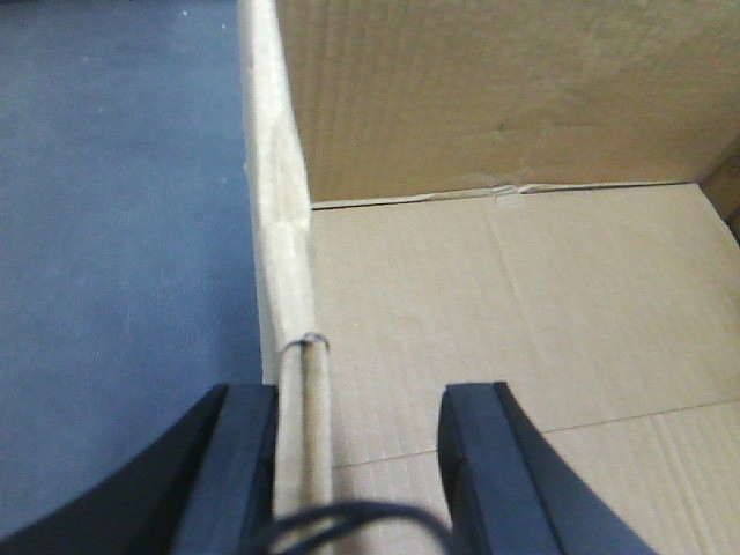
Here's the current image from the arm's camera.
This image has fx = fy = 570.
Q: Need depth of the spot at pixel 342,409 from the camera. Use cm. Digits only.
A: 28.1
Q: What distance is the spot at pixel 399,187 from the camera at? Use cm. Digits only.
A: 34.5
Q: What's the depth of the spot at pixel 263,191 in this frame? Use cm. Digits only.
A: 10.6
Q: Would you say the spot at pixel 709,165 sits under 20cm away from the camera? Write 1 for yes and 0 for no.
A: 0
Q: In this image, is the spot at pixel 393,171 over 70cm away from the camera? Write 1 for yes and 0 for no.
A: 0
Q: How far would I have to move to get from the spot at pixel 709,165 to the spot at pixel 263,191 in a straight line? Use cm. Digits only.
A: 36.7
